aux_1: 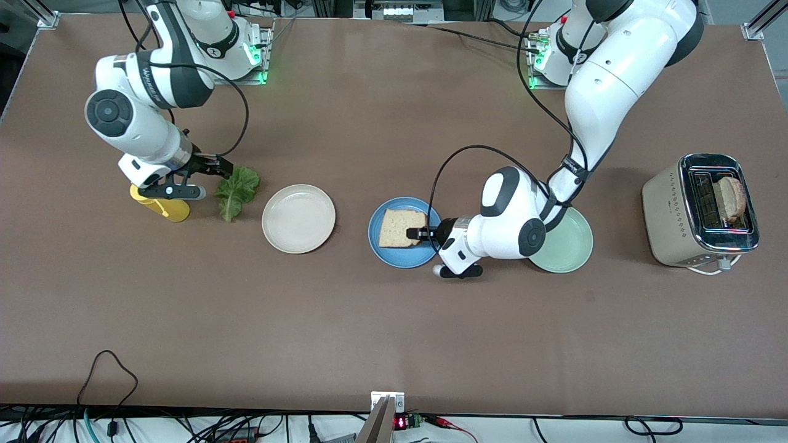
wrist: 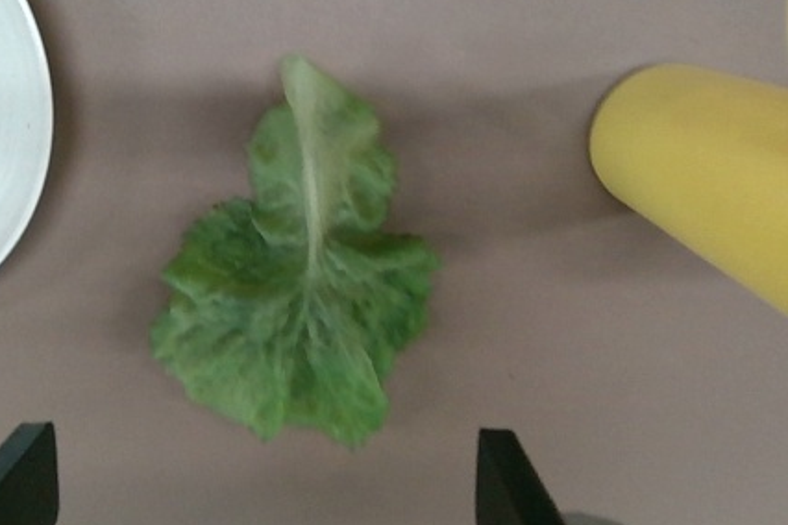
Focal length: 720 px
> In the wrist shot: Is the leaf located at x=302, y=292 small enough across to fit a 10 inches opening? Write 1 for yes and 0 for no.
1
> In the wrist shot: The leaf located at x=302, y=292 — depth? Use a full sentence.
By my estimate, the leaf located at x=302, y=292 is 11.8 inches from the camera.
